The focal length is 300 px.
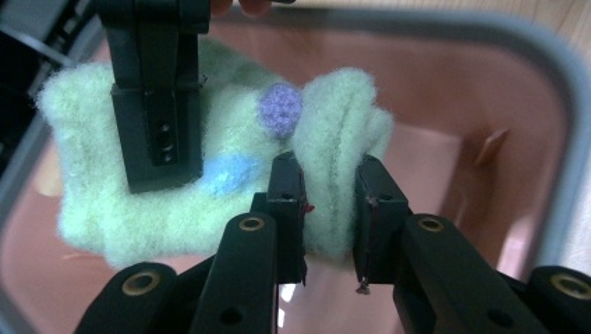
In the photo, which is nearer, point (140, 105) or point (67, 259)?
point (140, 105)

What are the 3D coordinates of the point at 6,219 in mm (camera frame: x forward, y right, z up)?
(192, -185, -33)

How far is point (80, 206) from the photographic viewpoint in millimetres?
88

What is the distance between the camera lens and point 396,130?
18.8cm

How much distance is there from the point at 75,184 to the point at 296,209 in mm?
69

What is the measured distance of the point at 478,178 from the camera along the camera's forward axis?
0.537ft

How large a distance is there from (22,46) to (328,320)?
1740mm

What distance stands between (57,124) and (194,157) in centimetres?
4.6

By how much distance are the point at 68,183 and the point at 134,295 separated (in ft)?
0.205

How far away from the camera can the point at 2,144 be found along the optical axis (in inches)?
55.88

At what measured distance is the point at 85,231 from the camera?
8.7cm

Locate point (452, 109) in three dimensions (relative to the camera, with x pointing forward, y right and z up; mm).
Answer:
(146, 76, 28)

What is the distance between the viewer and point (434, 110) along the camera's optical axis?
0.156 meters

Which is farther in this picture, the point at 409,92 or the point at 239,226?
the point at 409,92

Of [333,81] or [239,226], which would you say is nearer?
[239,226]

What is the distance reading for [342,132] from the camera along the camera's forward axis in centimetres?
9.3

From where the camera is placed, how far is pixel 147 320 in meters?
0.047

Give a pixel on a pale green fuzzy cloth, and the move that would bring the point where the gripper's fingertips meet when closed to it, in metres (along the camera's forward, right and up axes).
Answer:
[141, 209], offset (-0.023, -0.056, -0.005)
